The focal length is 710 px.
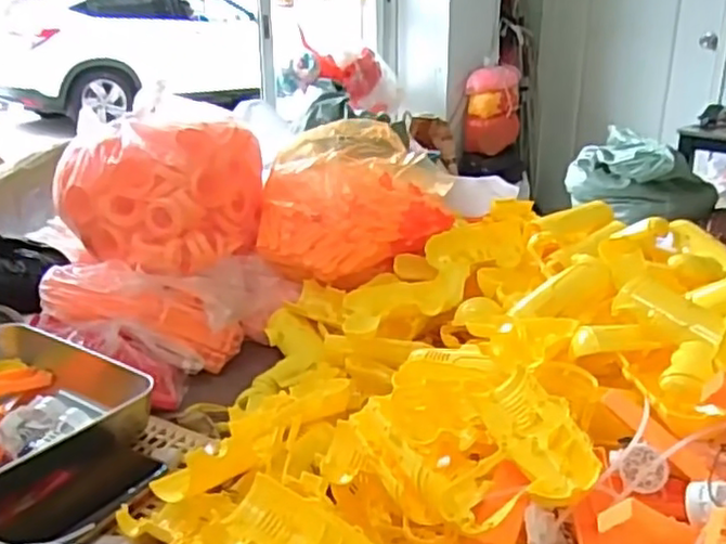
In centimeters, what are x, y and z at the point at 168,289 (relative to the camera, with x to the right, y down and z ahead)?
(-26.5, 2.4, 96.5)

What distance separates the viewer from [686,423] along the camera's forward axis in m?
0.559

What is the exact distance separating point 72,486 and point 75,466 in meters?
0.021

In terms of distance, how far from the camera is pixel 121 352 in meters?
0.855

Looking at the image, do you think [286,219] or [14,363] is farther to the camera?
[286,219]

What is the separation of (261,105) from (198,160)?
2.768 feet

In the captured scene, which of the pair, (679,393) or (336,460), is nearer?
(679,393)

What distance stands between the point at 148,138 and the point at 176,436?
459 millimetres

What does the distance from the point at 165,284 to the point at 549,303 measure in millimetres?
510

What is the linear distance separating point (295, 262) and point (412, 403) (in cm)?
41.8

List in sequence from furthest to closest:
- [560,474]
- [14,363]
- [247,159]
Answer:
[247,159] > [14,363] > [560,474]

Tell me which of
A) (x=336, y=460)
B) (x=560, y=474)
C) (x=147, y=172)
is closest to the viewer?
(x=560, y=474)

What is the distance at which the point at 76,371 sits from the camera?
0.878 m

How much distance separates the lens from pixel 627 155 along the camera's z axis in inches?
86.94

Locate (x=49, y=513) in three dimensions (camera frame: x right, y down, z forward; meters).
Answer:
(-0.297, 0.229, 0.672)

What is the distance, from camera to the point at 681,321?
629 millimetres

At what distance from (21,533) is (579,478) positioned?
1.650 feet

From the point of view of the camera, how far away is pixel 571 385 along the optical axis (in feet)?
2.107

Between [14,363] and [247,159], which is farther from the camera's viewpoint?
[247,159]

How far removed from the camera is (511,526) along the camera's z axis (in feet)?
1.734

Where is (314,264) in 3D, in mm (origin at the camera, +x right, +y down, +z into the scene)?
(-65, -10, 961)

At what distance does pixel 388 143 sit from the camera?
1.076 meters

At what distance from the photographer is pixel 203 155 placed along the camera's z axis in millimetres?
1011
